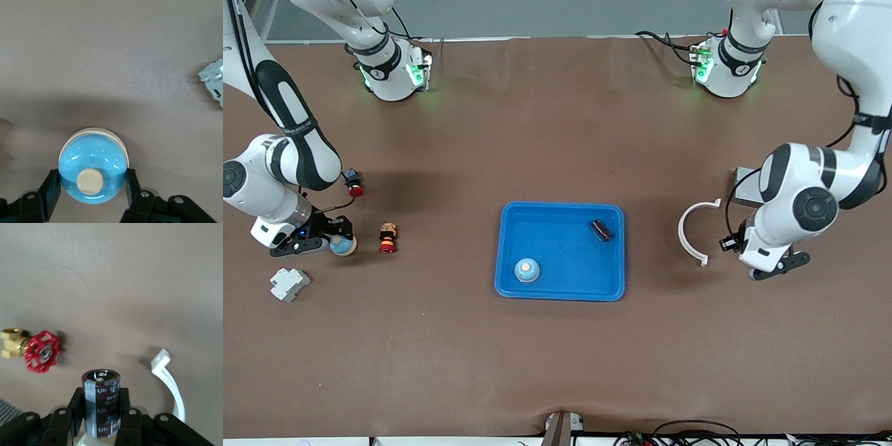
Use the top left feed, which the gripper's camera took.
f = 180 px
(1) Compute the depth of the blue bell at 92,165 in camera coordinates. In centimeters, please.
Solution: I'd say 14 cm.
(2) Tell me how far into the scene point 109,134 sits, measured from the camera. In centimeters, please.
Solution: It's roughly 16 cm from the lens.
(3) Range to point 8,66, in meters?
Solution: Point 8,66 sits about 0.17 m away.
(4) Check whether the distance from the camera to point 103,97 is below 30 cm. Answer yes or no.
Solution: Yes.
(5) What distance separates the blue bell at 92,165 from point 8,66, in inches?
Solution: It comes to 5 in.
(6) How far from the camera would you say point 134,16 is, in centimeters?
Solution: Approximately 16 cm.
